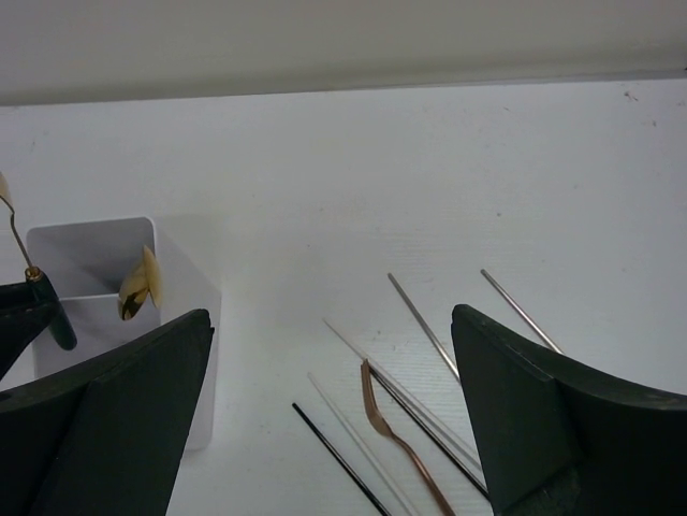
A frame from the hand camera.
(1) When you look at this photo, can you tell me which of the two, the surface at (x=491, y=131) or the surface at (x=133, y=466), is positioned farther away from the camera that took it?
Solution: The surface at (x=491, y=131).
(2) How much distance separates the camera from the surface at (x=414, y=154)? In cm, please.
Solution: Approximately 44.9 cm.
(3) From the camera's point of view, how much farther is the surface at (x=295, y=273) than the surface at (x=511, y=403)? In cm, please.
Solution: Approximately 30.9 cm.
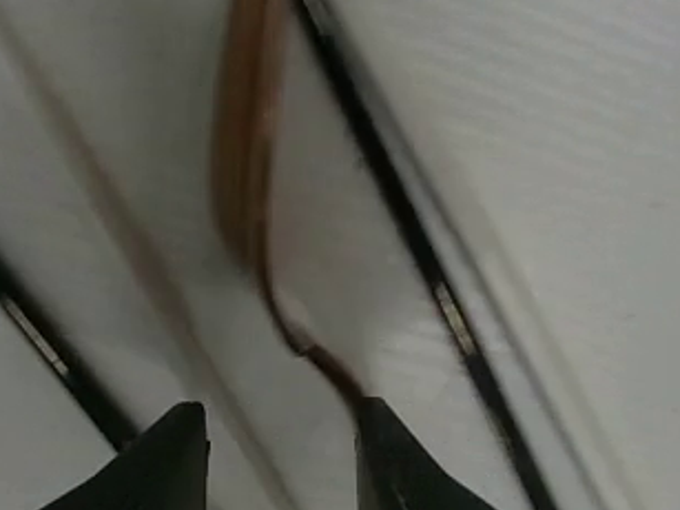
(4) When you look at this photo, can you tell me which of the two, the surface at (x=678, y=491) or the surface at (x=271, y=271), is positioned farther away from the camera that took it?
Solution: The surface at (x=678, y=491).
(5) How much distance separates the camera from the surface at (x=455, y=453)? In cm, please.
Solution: Approximately 17.3 cm.
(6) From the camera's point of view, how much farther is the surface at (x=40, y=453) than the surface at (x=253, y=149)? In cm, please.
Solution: Approximately 3.0 cm.
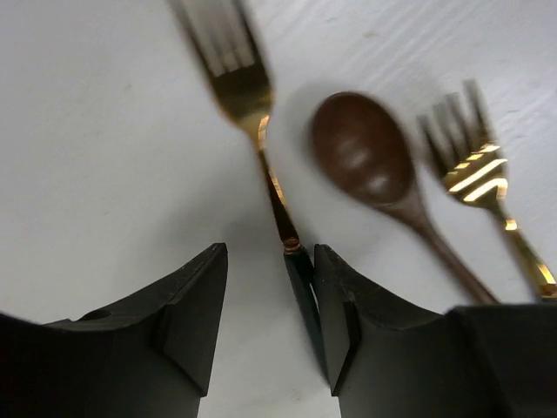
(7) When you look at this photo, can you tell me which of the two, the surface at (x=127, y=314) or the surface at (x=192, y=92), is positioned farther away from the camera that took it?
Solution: The surface at (x=192, y=92).
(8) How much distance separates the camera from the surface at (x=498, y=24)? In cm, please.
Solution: Approximately 11.6 cm.
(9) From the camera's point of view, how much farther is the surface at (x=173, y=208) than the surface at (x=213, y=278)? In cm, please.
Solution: Approximately 2.6 cm.
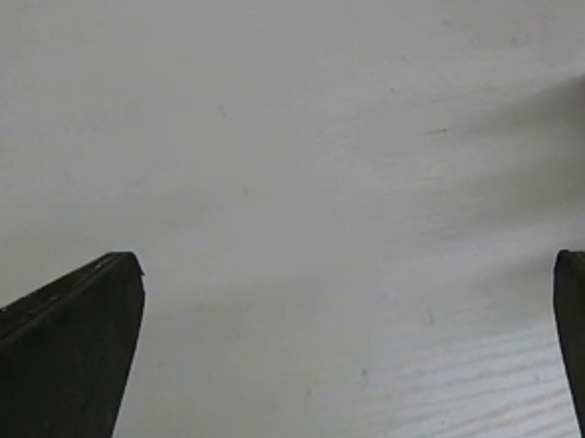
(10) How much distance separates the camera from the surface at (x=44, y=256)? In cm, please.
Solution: Approximately 33.0 cm.
